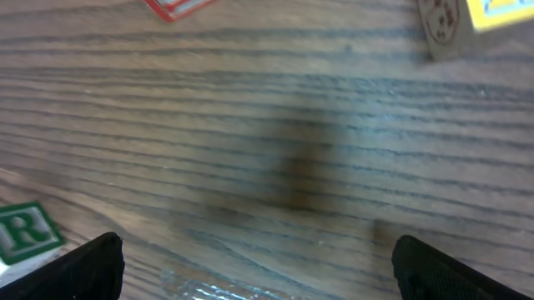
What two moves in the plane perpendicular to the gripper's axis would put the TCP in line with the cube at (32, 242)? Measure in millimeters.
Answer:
It's 112 mm to the left and 23 mm down.
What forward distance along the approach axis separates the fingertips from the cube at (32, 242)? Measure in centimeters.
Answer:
Still 2.6 cm.
